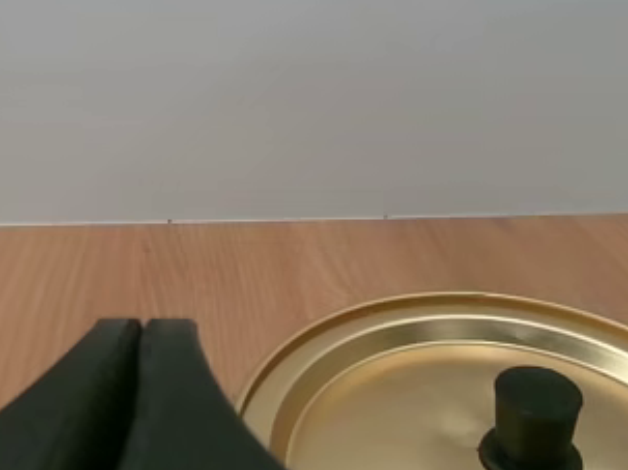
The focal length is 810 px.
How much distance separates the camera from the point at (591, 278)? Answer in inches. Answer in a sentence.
The camera sees the point at (591, 278) at a depth of 18.7 inches.
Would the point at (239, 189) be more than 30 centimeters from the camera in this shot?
yep
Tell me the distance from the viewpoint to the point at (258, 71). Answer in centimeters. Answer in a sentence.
From where the picture was taken, the point at (258, 71) is about 46.5 centimeters away.
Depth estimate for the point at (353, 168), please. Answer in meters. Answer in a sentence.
The camera is separated from the point at (353, 168) by 0.507 meters.
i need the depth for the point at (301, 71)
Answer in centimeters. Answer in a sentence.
In camera coordinates, the point at (301, 71) has a depth of 46.9 centimeters.
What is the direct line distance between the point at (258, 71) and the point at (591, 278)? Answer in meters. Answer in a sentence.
The segment joining the point at (258, 71) and the point at (591, 278) has a length of 0.223 meters.
